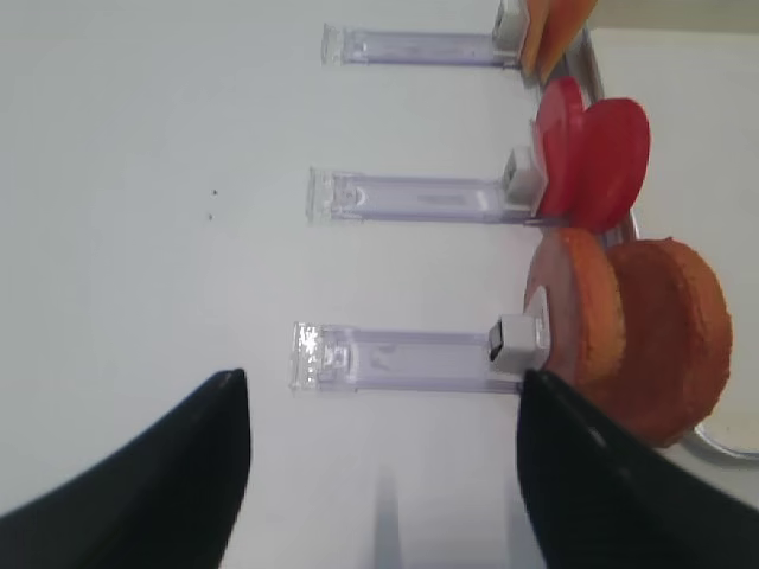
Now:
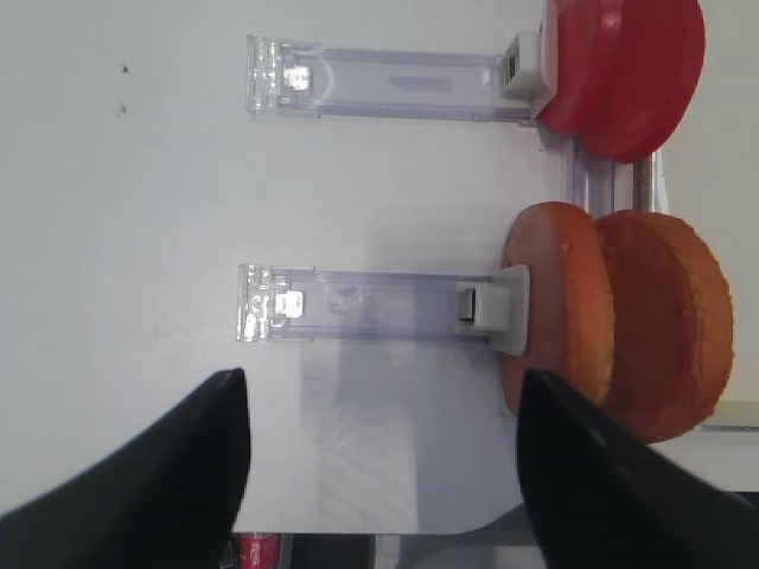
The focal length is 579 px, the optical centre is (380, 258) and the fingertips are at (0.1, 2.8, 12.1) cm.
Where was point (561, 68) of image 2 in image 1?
[548, 164]
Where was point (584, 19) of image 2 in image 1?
[558, 125]
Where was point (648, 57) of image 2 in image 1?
[610, 144]
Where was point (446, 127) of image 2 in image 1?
[464, 226]
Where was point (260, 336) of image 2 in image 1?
[309, 385]
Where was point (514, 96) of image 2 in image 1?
[517, 200]
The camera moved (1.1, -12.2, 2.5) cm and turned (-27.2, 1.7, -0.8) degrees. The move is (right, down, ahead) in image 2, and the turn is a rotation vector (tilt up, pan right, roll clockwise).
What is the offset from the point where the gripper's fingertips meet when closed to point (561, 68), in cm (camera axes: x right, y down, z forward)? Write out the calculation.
Same point in image 1: (548, 164)
Lens distortion: small
Without the rotation = (548, 164) rotated by (27.2, -1.7, 0.8) degrees = (568, -163)
Parallax in y = -163 − 68 = -231 px
Pixels from centre = -163 − 258 = -421 px
Depth = (focal length × move down − pixels from centre × move ahead) ÷ parallax = (579 × (-12.2) − (-421) × 2.5) ÷ (-231) = (-7063.8 − (-1052.5)) ÷ (-231) = -6011.3 ÷ (-231) = 26.0 cm
Right of the camera = (x − centre x) × depth ÷ focal length = (561 − 380) × 26.0 ÷ 579 = 8.1 cm
Down from the camera = (y − centre y) × depth ÷ focal length = (68 − 258) × 26.0 ÷ 579 = -8.5 cm
Offset = (right, down, depth) − fingertips = (8.1, -8.5, 26.0) − (0.1, 2.8, 12.1) = (8.0, -11.3, 13.9) cm
Between the fingers? no
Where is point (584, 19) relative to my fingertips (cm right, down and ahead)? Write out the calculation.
Same point in image 1: (558, 125)
Lens distortion: small
Without the rotation = (558, 125) rotated by (27.2, -1.7, 0.8) degrees = (589, -223)
Parallax in y = -223 − 19 = -242 px
Pixels from centre = -223 − 258 = -481 px
Depth = (focal length × move down − pixels from centre × move ahead) ÷ parallax = (579 × (-12.2) − (-481) × 2.5) ÷ (-242) = (-7063.8 − (-1202.5)) ÷ (-242) = -5861.3 ÷ (-242) = 24.2 cm
Right of the camera ≈ 8.4 cm
Down from the camera ≈ -9.9 cm
Offset = (right, down, depth) − fingertips = (8.4, -9.9, 24.2) − (0.1, 2.8, 12.1) = (8.3, -12.7, 12.1) cm
Between the fingers? no
